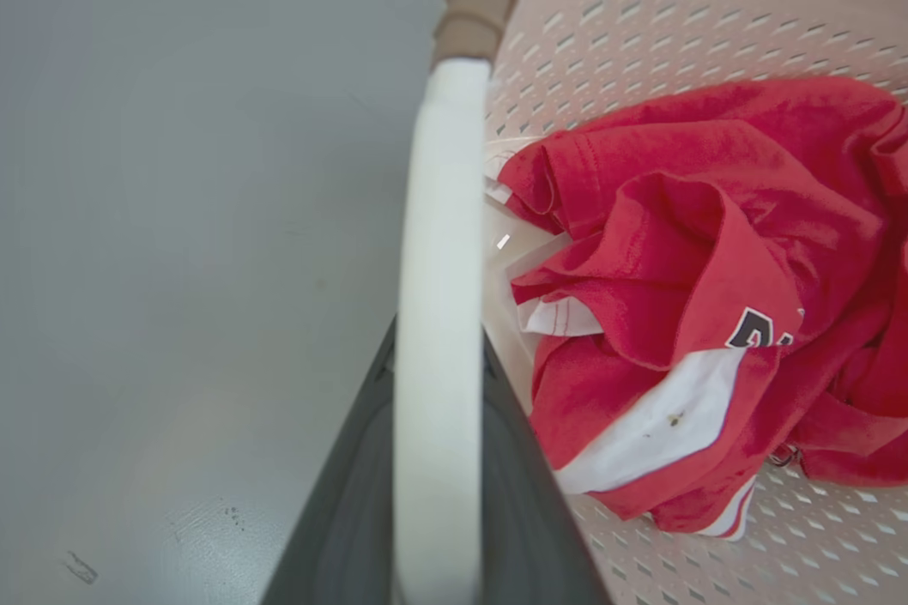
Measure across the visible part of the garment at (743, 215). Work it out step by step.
True size: about 14.3 cm
Endpoints: (726, 84), (775, 448)
Size in pixels = sqrt((775 - 726)^2 + (448 - 84)^2) = 367 px
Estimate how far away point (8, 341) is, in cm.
24.8
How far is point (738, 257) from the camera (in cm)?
12.9
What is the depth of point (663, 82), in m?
0.16
